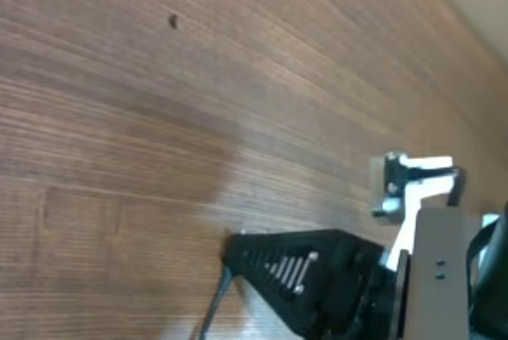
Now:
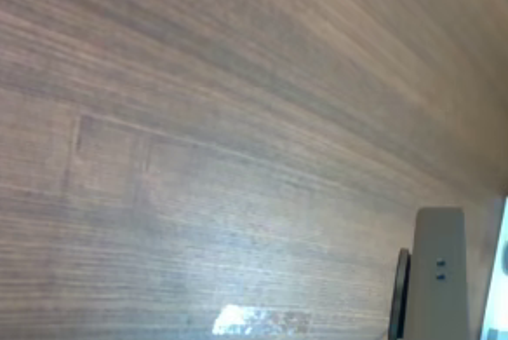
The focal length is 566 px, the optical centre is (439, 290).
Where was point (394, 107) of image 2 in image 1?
[360, 141]
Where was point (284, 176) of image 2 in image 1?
[255, 222]
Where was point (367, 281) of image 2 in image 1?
hidden
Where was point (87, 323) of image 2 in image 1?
out of view
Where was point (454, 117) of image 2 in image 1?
[422, 144]
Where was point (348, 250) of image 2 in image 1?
hidden
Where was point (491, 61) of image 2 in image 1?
[454, 86]
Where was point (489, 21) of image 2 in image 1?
[448, 48]
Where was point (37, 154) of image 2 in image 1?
[5, 229]
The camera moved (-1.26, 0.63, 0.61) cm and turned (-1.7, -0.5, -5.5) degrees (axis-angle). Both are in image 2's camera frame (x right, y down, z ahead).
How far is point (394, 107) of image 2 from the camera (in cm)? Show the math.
In image 1: (360, 141)
Lens distortion: small
With the camera's turn undone = (360, 141) rotated by (1.7, 0.5, 5.5) degrees = (380, 116)
Parallax in x = 380 − 394 = -14 px
Pixels from centre = 380 − 439 = -59 px
Depth = (focal length × move right − pixels from centre × move ahead) / parallax = (566 × (-1.26) − (-59) × 0.61) / (-14) = (-713.16 − (-35.99)) / (-14) = -677.17 / (-14) = 48.4 cm
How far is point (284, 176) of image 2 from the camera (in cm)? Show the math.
In image 1: (255, 222)
Lens distortion: small
With the camera's turn undone = (255, 222) rotated by (1.7, 0.5, 5.5) degrees = (268, 188)
Parallax in x = 268 − 284 = -16 px
Pixels from centre = 268 − 439 = -171 px
Depth = (focal length × move right − pixels from centre × move ahead) / parallax = (566 × (-1.26) − (-171) × 0.61) / (-16) = (-713.16 − (-104.31)) / (-16) = -608.85 / (-16) = 38.1 cm
